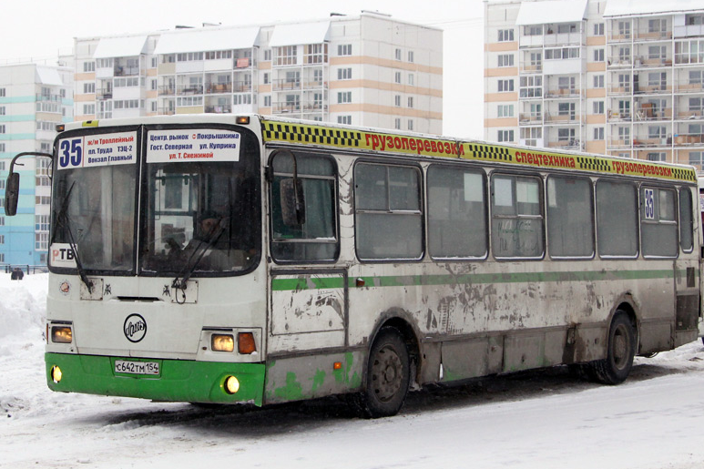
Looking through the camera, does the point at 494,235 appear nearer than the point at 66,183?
No

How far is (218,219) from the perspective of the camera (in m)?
11.1

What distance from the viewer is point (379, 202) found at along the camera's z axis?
1261cm

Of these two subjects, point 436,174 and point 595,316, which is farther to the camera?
point 595,316

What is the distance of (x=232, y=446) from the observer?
424 inches

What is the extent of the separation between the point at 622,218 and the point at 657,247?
117 centimetres

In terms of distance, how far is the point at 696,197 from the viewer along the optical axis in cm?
1945

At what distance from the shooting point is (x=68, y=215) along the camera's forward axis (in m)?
11.9

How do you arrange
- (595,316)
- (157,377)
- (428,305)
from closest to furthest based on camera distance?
(157,377) < (428,305) < (595,316)

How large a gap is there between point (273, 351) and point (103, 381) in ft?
5.63

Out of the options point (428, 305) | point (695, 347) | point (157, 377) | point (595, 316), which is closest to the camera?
point (157, 377)

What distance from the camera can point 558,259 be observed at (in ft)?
51.4

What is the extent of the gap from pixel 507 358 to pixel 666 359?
692cm

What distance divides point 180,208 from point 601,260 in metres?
7.30

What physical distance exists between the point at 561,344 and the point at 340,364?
15.6 feet

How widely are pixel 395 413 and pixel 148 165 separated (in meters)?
3.70

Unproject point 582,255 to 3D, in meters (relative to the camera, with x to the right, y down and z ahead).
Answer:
(3.00, 0.27, 16.24)

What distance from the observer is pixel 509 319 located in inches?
577

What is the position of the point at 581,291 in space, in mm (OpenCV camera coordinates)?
(2967, 739, 16149)

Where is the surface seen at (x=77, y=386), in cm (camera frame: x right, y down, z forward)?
(-260, 145, 1165)

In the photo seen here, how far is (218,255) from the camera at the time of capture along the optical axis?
1105 cm

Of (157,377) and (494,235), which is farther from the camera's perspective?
(494,235)

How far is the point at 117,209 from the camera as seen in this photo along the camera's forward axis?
1155 centimetres
